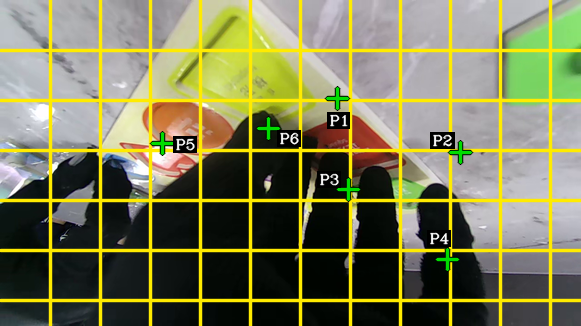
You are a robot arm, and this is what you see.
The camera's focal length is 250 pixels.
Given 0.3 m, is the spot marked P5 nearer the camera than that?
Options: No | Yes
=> Yes
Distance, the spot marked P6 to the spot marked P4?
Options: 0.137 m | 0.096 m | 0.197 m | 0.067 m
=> 0.096 m
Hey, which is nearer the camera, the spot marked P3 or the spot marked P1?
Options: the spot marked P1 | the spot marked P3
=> the spot marked P1
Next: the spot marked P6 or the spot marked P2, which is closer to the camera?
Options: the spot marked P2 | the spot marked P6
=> the spot marked P6
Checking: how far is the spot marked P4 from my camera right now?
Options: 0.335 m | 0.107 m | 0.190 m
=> 0.107 m
